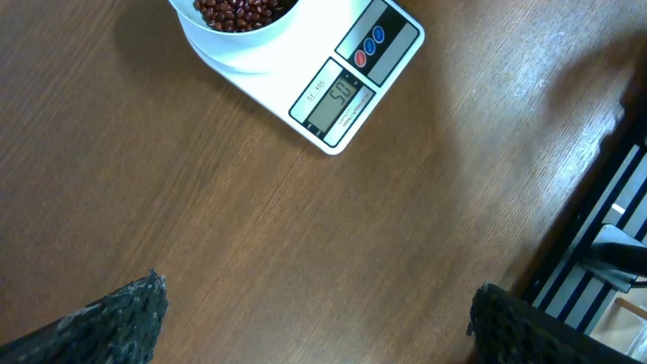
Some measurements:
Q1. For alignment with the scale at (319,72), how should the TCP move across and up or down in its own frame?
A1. 0.2 inches left and 1.2 inches up.

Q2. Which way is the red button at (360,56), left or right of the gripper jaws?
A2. Right.

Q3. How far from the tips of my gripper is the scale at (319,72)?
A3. 9.9 inches.

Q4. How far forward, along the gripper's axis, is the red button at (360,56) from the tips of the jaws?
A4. 10.3 inches.

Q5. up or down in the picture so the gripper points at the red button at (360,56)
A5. Up.

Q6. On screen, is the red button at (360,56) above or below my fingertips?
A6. Above.

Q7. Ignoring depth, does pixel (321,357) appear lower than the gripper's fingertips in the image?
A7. Yes.

